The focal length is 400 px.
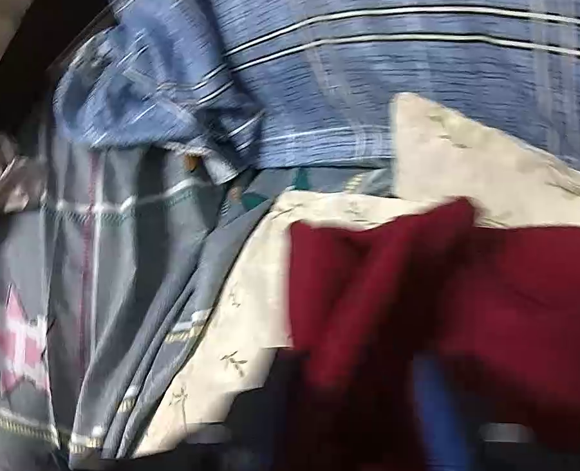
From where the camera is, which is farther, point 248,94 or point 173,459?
point 248,94

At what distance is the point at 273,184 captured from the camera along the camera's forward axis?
32.8 centimetres

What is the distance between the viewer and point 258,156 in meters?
0.356

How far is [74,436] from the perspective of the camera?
0.268 m

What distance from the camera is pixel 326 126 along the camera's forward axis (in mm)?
296

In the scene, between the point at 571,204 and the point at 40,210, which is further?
the point at 40,210

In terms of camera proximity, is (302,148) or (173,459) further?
(302,148)

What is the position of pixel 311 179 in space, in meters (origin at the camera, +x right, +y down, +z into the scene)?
(0.016, -0.043, 0.307)

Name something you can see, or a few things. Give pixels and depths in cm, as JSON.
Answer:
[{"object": "red garment", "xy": [567, 330], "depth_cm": 11.2}]

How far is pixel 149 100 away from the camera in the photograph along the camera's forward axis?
0.333 meters

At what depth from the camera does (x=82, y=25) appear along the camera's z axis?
37.5 centimetres

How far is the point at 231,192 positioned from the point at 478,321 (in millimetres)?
260

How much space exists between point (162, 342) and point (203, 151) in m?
0.160

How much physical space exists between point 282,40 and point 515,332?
23.4 cm

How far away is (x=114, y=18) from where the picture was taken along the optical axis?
0.372 meters

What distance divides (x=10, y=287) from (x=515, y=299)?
0.386 meters

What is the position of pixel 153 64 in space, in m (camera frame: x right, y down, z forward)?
(-0.130, -0.157, 0.329)

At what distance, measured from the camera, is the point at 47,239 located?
1.031 ft
